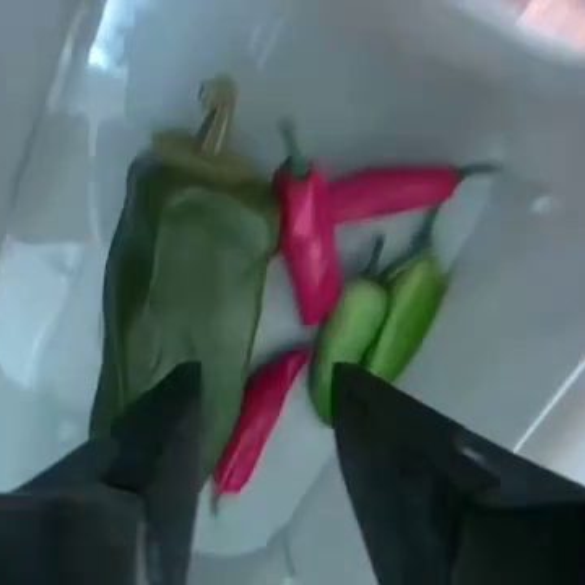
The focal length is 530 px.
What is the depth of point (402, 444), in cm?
7.3
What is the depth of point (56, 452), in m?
0.178
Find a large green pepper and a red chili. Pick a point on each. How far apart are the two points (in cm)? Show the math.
Large green pepper: pixel (194, 238), depth ≈ 12.0 cm
Red chili: pixel (306, 246), depth ≈ 13.4 cm
Difference across the image ≈ 2.8 cm
Depth difference = 13.4 - 12.0 = 1.4 cm
Straight-line distance = √(difference across the image² + depth difference²) = √(2.8² + 1.4²) = 3.1 cm
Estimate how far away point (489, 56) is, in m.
0.140
